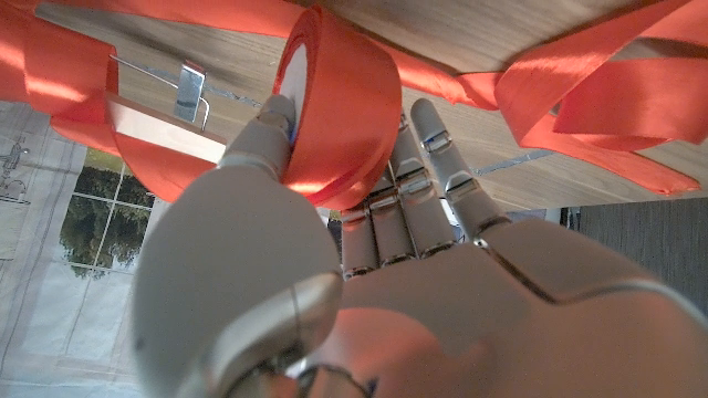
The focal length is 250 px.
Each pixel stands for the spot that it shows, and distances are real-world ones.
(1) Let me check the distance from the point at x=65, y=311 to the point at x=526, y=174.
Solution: ~86.8 cm
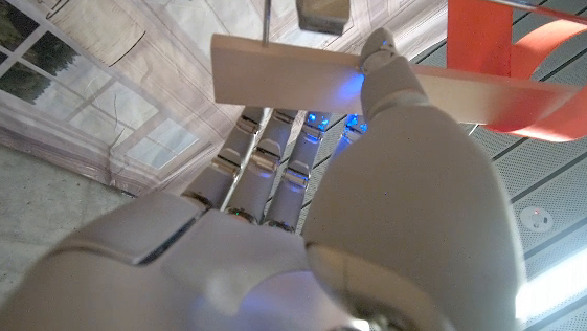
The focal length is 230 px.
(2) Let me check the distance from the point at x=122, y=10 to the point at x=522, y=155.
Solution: ~169.4 cm
